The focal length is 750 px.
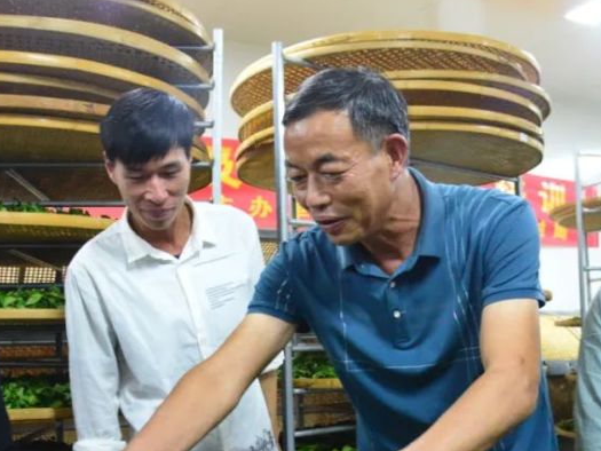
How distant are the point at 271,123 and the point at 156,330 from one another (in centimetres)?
94

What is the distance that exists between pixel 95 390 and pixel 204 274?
38cm

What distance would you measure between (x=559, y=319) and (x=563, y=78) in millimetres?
3195

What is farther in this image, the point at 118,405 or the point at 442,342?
the point at 118,405

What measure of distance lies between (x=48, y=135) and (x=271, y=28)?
4.58 metres

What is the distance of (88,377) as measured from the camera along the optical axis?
1.70 meters

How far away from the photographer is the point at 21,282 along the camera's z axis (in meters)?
2.67

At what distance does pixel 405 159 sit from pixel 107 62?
800 millimetres

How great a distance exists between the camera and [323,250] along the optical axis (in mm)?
1559

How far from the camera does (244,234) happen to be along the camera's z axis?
78.6 inches

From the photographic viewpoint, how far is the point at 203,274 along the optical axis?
1859 millimetres

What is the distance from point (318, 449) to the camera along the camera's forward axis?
8.96 ft

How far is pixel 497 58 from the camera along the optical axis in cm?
221

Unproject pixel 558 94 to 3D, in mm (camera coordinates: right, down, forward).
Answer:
(2752, -1388, 8278)

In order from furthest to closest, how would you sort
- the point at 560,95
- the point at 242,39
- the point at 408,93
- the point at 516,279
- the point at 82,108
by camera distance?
1. the point at 560,95
2. the point at 242,39
3. the point at 408,93
4. the point at 82,108
5. the point at 516,279

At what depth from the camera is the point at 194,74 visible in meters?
1.97

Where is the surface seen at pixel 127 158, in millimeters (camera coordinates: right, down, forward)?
(-369, -141, 1617)

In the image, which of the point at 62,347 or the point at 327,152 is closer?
the point at 327,152

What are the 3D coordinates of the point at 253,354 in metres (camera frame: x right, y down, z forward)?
(-0.09, 0.26, 1.50)

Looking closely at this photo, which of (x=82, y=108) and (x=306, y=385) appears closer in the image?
(x=82, y=108)

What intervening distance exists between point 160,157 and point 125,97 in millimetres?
144

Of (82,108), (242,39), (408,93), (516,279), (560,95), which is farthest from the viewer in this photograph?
(560,95)

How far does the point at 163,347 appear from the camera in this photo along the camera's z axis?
1.77 meters
